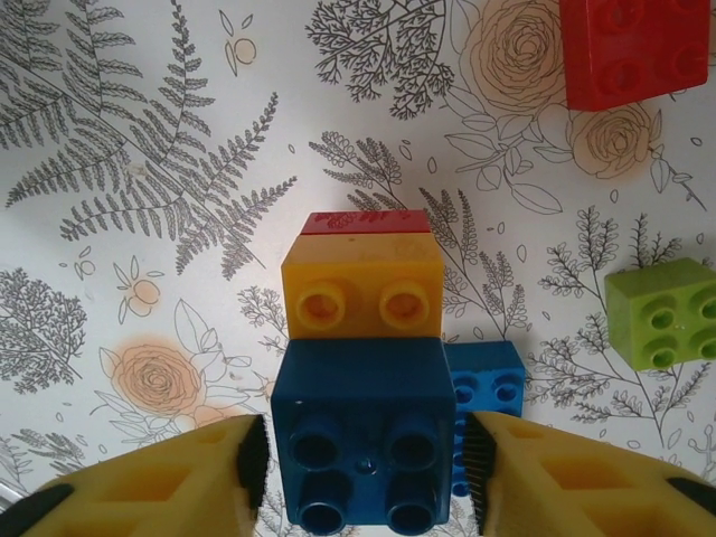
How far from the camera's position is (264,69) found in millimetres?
142

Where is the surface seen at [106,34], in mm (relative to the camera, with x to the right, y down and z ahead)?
(-83, -76, 140)

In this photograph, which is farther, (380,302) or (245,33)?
(245,33)

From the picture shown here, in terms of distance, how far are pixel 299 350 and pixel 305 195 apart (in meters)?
0.084

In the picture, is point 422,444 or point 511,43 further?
point 511,43

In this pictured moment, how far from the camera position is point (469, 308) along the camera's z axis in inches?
6.81

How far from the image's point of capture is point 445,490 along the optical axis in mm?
83

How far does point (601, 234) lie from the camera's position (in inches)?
6.27

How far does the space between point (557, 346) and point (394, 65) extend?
126 millimetres

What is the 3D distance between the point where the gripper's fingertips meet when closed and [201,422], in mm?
135

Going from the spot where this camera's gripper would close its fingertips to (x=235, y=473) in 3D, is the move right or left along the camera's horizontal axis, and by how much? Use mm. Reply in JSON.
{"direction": "left", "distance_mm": 22}

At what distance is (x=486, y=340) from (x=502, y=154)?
0.244 feet

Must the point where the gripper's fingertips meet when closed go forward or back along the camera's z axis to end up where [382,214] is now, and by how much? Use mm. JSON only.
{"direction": "forward", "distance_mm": 23}

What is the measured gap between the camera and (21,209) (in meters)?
0.164

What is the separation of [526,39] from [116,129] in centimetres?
14.0

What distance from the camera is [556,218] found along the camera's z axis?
158 mm

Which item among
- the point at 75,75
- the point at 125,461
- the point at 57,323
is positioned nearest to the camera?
the point at 125,461

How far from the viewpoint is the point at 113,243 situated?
0.168 meters

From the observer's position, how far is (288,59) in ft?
0.463

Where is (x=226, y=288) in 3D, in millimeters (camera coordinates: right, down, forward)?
(-54, 8, 174)

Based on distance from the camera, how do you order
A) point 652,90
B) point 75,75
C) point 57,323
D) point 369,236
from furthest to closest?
1. point 57,323
2. point 75,75
3. point 652,90
4. point 369,236

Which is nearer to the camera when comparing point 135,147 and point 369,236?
point 369,236

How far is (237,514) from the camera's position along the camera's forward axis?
0.243 feet

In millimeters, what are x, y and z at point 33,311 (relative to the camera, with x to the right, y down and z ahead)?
(-138, 18, 181)

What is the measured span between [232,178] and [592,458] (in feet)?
0.446

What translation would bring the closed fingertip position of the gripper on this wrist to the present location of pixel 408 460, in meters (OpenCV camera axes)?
(0.007, -0.002, -0.017)

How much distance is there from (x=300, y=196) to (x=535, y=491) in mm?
122
